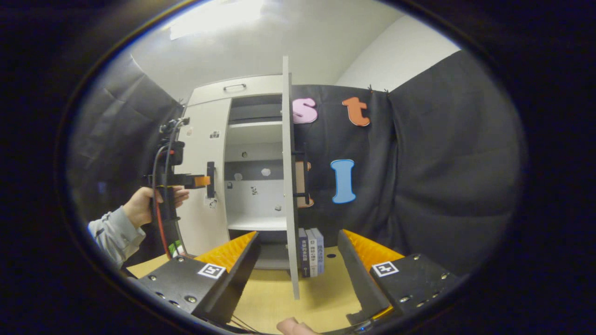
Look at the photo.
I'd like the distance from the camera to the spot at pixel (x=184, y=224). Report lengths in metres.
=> Roughly 0.477 metres.
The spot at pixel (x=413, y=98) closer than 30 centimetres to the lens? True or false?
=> false
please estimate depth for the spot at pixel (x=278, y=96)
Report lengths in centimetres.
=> About 63.1 centimetres from the camera.
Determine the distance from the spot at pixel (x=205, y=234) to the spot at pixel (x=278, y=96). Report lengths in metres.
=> 0.786 metres
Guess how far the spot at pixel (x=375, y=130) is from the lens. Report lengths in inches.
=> That's 38.8 inches.
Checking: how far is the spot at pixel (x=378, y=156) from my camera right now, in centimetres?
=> Estimated at 95.3 centimetres.
